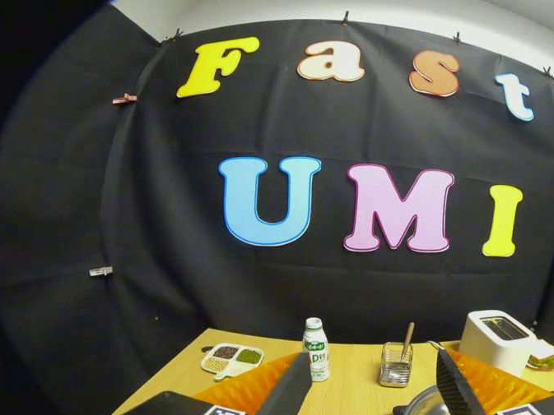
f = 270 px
Compare the surface at (500, 326) with the surface at (268, 306): which one is closer to the camera? Use a full sentence.

Between the surface at (500, 326) and the surface at (268, 306), the one closer to the camera is the surface at (500, 326).

Compare the surface at (208, 66) with the surface at (418, 73): which one is closer to the camera? Use a full sentence.

Between the surface at (208, 66) and the surface at (418, 73), the one closer to the camera is the surface at (418, 73).

Tell me how far it is between the surface at (500, 326) and the surface at (361, 278). Use a full sentence.

The surface at (500, 326) and the surface at (361, 278) are 45.7 centimeters apart.

I'd like the distance from the camera to the surface at (361, 278). Use a full sentence.

From the viewpoint of this photo, the surface at (361, 278) is 77.5 centimeters away.

Distance of the surface at (208, 66) relative to the surface at (268, 306)? Use a full sentence.

The direct distance between the surface at (268, 306) and the surface at (208, 66) works out to 106.2 centimeters.

The surface at (431, 270) is how far from the surface at (449, 237)? Use a full sentence.

Going straight from the surface at (449, 237) to the surface at (431, 270) covers 14.1 centimeters.

distance from camera to the surface at (431, 270)? Use a full sentence.

The camera is separated from the surface at (431, 270) by 72.1 centimeters.

How much distance separates the camera from the surface at (449, 237)? Use a full sentence.

The distance between the lens and the surface at (449, 237) is 71.1 centimeters.

